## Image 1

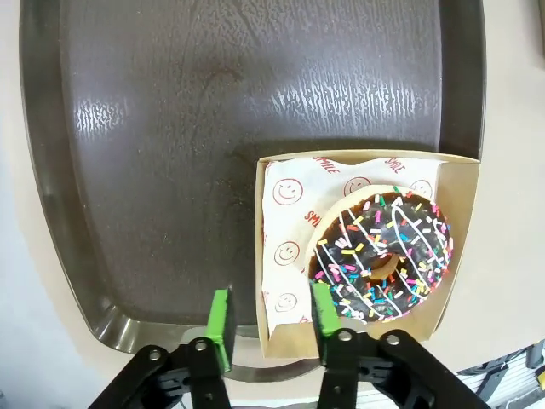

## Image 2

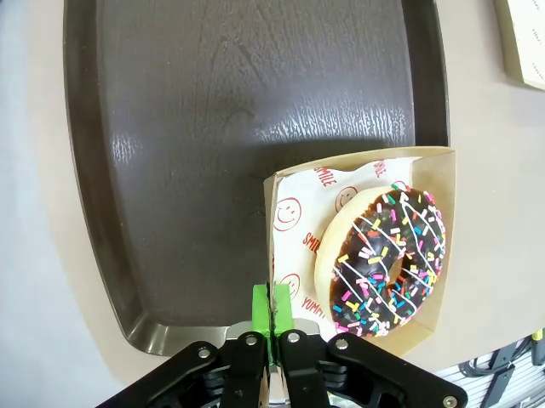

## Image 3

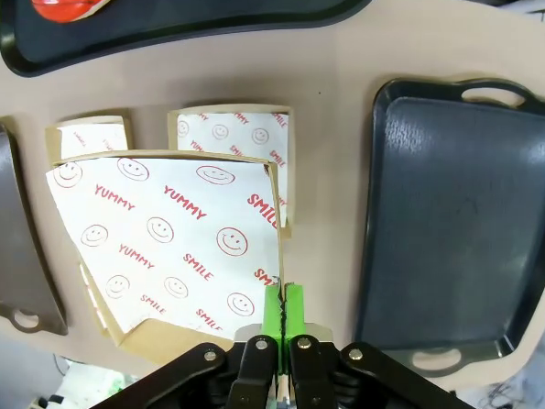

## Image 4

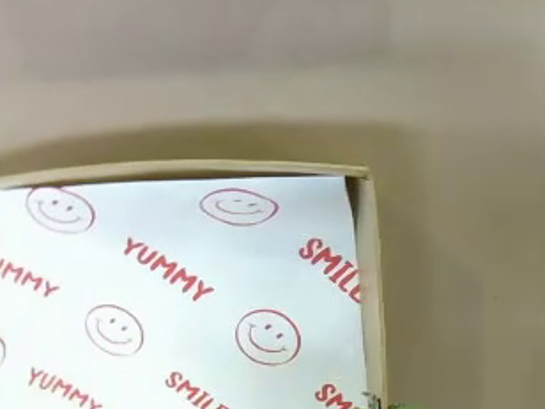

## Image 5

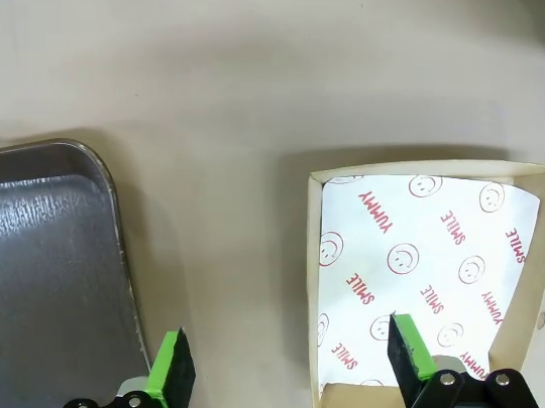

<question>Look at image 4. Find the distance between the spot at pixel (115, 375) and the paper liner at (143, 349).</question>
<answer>About 1.5 cm</answer>
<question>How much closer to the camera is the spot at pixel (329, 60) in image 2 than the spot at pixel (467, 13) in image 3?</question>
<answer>6.6 cm</answer>
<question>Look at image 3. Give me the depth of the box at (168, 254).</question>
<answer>About 15.9 cm</answer>
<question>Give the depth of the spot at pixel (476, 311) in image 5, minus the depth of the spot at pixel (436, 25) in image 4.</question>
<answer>5.5 cm</answer>
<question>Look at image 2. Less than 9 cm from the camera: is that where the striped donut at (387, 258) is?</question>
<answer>No</answer>
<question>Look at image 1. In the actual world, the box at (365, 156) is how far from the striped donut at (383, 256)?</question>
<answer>About 5.8 cm</answer>
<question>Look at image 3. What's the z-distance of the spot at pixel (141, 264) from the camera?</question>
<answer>About 16.6 cm</answer>
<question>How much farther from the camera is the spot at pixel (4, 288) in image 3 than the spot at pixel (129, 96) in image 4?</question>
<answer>35.0 cm</answer>
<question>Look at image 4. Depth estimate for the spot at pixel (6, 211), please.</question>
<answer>About 14.8 cm</answer>
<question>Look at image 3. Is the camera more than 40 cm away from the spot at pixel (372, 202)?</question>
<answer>No</answer>
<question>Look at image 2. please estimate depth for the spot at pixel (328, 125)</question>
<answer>About 22.3 cm</answer>
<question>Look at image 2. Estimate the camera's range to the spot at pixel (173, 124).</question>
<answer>About 22.1 cm</answer>
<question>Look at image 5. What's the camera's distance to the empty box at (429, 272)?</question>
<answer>About 18.5 cm</answer>
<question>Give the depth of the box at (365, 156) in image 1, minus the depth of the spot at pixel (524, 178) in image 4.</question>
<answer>2.1 cm</answer>
